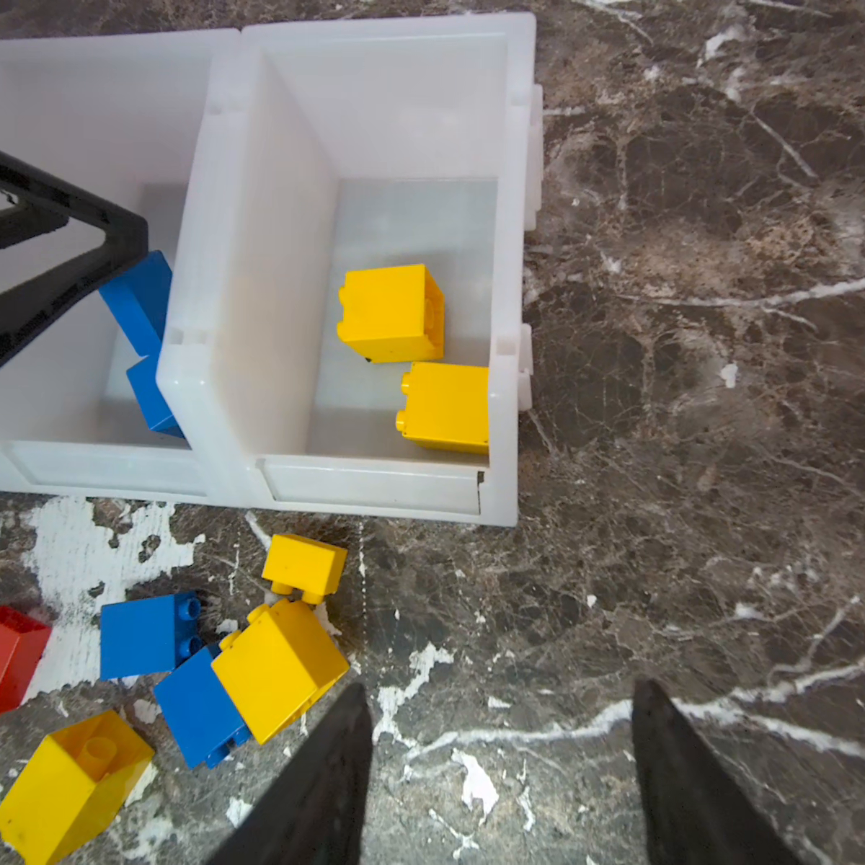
A box must be placed so both the yellow square brick located at [303, 566] and the yellow lego located at [81, 773] are to its right in the image. Which one should it sit just beside, the yellow square brick located at [303, 566] or the yellow lego located at [81, 773]? the yellow lego
If the image were spun a whole turn in its own plane, would the yellow lego located at [81, 773] lie to the left or right of the yellow square brick located at [303, 566]? left
Where should a robot be, right or left of the small solid-blue studded plastic brick located at [149, 638], to pull it away from the side edge of the picture it's nearest? right
